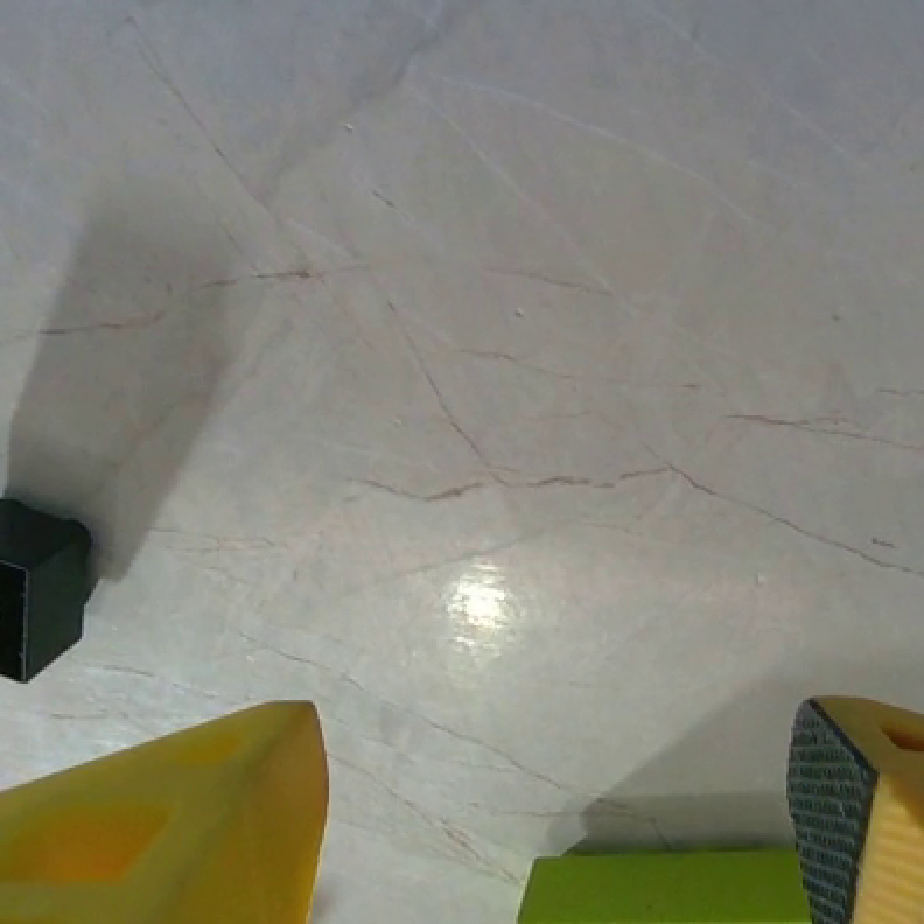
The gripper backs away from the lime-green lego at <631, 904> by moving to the left.
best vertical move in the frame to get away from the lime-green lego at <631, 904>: up
